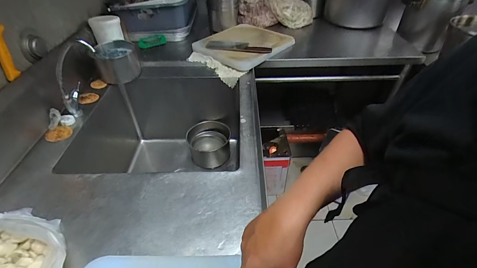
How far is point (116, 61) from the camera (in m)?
0.95
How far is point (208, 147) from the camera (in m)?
1.12
